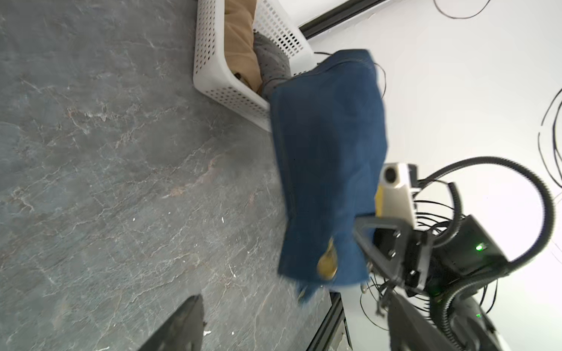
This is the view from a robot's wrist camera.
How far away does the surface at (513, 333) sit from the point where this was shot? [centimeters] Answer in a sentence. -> The range from the camera to the surface at (513, 333) is 57 centimeters.
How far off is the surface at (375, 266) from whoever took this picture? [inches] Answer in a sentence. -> The surface at (375, 266) lies at roughly 11 inches from the camera.
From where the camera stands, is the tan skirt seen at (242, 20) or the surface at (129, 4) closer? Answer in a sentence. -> Of the two, the tan skirt seen at (242, 20) and the surface at (129, 4), the one nearest the camera is the surface at (129, 4).
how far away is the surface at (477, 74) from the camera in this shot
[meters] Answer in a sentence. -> The z-distance from the camera to the surface at (477, 74) is 0.55 meters.
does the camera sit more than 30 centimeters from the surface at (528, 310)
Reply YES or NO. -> YES.
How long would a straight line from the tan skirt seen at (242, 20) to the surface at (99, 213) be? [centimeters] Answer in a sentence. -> The Euclidean distance from the tan skirt seen at (242, 20) to the surface at (99, 213) measures 36 centimeters.
